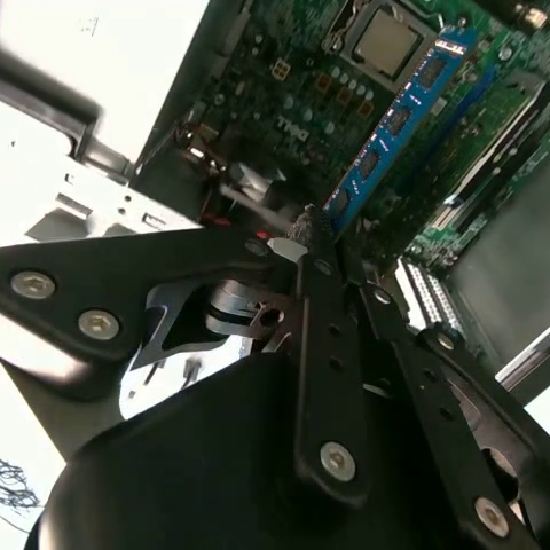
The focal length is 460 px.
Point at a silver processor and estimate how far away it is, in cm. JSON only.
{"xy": [385, 39], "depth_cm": 30.7}
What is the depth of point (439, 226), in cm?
37.6
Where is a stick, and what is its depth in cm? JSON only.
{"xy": [391, 127], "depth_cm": 15.3}
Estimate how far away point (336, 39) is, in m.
0.31
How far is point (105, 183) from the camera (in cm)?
20.4
